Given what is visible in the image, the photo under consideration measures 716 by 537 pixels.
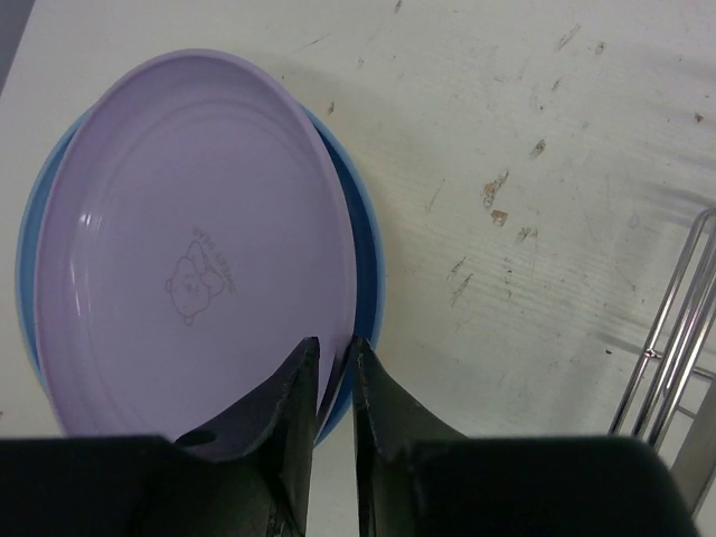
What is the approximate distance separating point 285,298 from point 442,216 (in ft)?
0.288

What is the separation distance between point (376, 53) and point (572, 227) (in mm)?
133

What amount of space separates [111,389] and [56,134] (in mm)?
163

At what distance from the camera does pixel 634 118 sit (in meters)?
0.203

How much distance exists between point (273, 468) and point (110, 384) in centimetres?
20.1

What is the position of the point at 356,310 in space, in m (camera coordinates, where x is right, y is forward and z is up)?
(-0.004, 0.177, -0.016)

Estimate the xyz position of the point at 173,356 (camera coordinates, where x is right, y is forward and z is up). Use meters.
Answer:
(-0.094, 0.213, -0.041)

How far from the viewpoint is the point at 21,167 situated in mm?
271

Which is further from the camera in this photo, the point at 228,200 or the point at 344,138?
the point at 344,138

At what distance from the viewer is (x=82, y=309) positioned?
229mm

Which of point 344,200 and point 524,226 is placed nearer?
point 344,200

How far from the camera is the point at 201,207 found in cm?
21.1

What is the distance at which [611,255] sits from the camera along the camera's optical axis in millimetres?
204

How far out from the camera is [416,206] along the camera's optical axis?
22.2cm

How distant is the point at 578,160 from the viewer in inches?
8.18

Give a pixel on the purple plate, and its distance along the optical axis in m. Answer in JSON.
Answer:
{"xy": [180, 247], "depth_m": 0.215}

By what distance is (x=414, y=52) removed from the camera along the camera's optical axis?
224 millimetres

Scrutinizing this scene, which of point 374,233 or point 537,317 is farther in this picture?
point 537,317

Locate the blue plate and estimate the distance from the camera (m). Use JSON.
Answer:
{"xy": [366, 263], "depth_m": 0.178}
